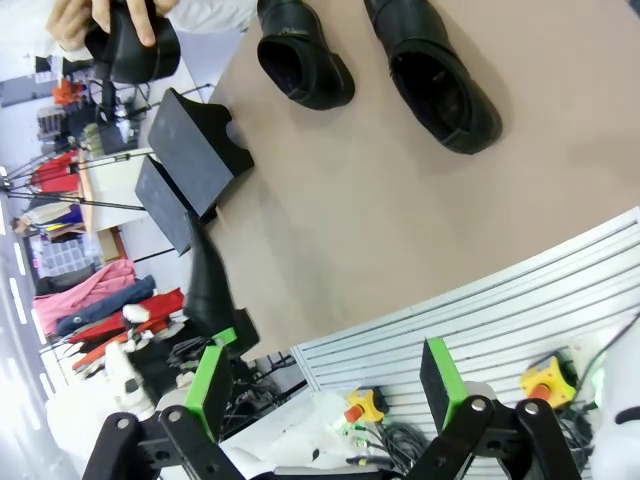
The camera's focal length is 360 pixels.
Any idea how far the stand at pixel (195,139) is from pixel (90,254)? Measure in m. 6.433
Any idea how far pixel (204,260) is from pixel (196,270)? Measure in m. 0.022
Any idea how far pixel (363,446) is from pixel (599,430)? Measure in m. 0.644
